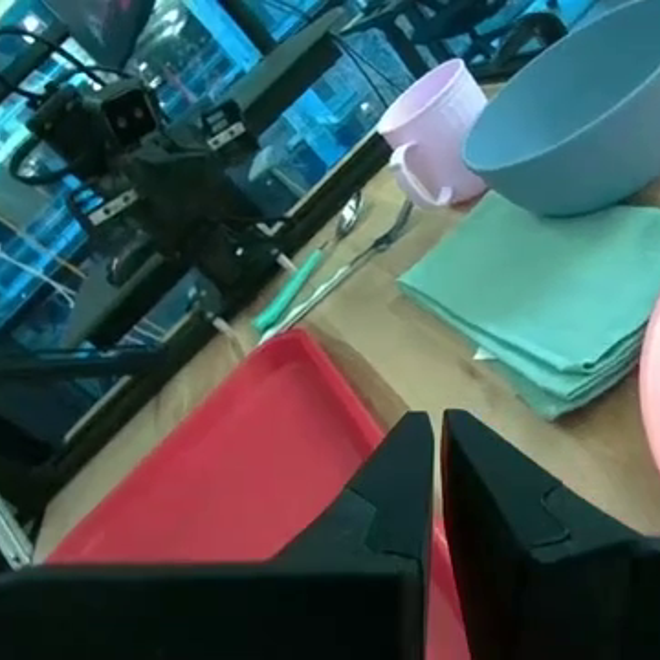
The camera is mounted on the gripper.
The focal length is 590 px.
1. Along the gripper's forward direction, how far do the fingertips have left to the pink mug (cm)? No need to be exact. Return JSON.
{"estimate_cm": 38}
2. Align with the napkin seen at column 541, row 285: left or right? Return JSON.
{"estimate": "right"}
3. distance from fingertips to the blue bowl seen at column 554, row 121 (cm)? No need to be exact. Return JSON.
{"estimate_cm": 36}
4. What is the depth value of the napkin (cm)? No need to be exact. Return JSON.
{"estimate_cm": 34}
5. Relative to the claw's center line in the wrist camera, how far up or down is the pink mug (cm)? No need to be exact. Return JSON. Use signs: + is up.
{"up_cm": 5}
